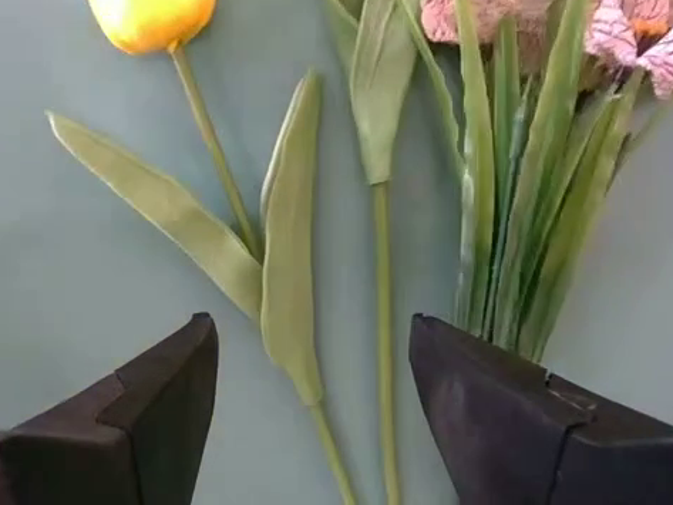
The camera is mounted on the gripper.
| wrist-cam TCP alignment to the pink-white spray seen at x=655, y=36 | 0.087 meters to the right, 0.068 meters up |
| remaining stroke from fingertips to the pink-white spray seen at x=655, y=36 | 0.032 meters |
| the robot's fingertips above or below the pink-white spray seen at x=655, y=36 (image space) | below |
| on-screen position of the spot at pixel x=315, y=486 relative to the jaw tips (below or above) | below |
